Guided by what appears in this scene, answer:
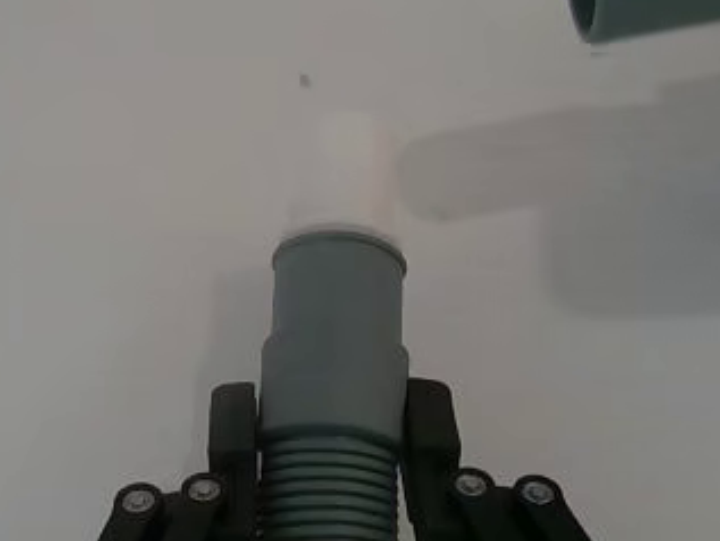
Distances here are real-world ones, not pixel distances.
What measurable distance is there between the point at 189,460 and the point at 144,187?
0.06 m

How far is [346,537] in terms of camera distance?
12.4cm

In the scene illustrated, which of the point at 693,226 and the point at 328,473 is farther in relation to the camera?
the point at 693,226

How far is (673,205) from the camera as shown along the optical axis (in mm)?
183

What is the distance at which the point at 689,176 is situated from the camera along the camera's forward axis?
7.41 inches

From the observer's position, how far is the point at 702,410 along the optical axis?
0.514 ft

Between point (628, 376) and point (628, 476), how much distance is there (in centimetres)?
1.9

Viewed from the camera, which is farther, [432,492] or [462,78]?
[462,78]

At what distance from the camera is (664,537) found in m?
0.14

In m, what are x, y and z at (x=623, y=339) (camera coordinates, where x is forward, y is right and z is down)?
(0.164, 0.047, 0.013)

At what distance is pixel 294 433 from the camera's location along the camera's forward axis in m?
0.13

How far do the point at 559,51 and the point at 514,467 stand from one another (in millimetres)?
104

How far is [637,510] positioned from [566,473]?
0.01m

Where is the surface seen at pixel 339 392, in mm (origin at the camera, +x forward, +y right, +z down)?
(136, -3, 19)

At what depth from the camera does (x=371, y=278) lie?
146 millimetres

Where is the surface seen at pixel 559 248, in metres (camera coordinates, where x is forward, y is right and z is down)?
(0.175, 0.038, -0.004)

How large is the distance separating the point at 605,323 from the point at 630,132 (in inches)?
1.95

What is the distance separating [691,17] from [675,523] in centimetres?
8.1

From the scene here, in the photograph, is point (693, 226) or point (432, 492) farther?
point (693, 226)

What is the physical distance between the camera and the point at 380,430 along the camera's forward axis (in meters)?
0.13

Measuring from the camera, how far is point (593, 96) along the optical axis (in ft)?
0.66
